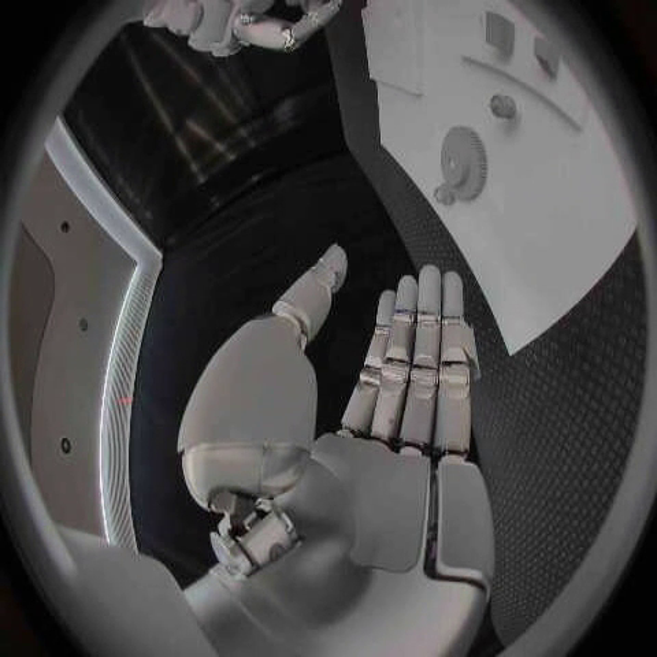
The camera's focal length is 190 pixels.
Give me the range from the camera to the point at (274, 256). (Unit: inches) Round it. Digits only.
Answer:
37
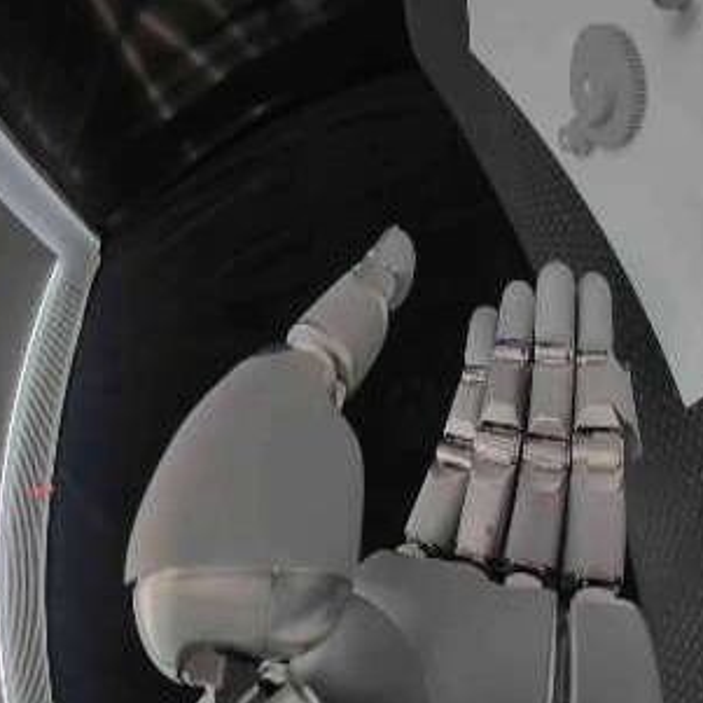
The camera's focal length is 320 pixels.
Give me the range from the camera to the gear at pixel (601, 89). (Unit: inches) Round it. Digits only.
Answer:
4
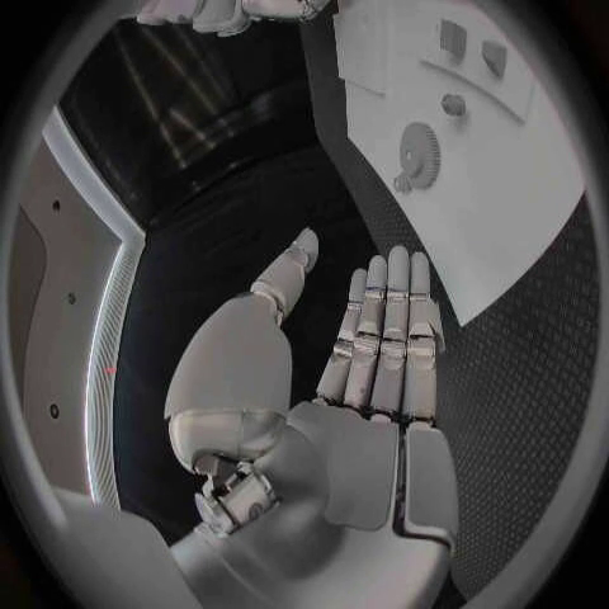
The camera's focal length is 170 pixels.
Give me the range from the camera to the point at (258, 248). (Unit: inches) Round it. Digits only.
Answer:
35
